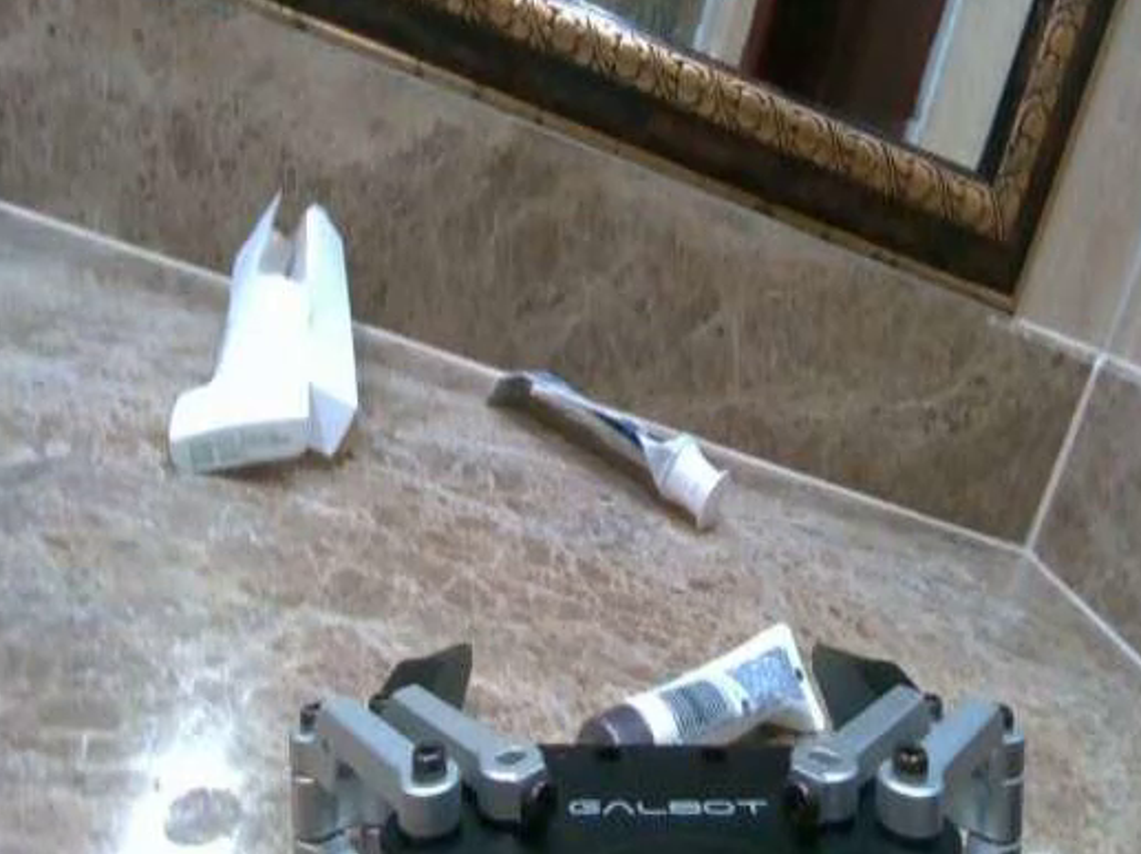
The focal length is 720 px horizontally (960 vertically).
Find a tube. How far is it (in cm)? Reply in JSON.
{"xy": [672, 462], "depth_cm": 39.5}
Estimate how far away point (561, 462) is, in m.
0.401
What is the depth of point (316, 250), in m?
0.385
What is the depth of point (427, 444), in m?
0.363
